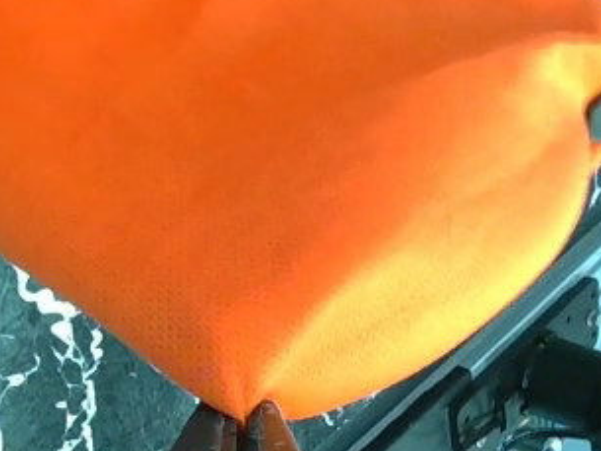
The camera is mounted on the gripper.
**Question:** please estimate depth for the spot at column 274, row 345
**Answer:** 14.0 centimeters

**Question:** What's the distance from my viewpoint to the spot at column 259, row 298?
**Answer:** 14.7 centimeters

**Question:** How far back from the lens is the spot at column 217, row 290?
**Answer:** 14.8 centimeters

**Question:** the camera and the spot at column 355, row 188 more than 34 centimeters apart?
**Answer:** no

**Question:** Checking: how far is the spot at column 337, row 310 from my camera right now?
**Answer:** 14.9 centimeters

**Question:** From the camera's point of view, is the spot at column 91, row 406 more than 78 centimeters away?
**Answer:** no

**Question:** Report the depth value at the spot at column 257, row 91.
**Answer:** 20.1 centimeters

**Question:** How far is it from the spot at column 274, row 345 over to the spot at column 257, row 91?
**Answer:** 8.3 centimeters

